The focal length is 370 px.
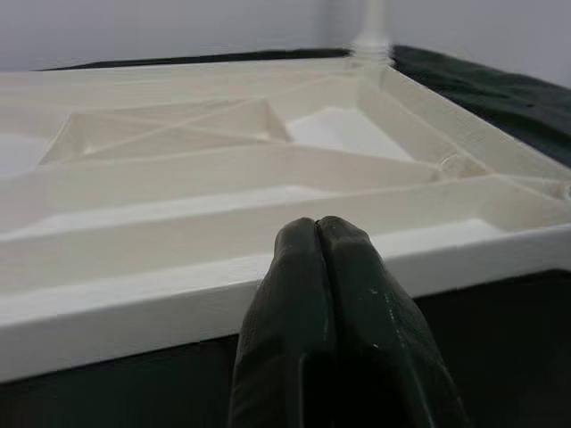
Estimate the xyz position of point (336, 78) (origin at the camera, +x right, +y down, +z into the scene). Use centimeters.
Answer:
(5.2, -14.5, 38.7)

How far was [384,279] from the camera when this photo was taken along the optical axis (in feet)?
0.21

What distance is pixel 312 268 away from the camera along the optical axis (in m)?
0.07

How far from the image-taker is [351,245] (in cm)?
7.4

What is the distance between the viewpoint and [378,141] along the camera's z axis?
0.32 meters

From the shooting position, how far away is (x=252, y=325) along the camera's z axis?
0.06 m

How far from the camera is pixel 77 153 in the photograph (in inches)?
10.77

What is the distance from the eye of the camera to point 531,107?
41.7cm

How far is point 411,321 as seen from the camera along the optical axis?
2.38 inches

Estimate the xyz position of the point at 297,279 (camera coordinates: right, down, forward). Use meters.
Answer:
(0.002, 0.012, 0.065)

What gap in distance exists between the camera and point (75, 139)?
0.29m

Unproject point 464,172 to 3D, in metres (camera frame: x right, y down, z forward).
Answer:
(0.119, -0.028, 0.245)
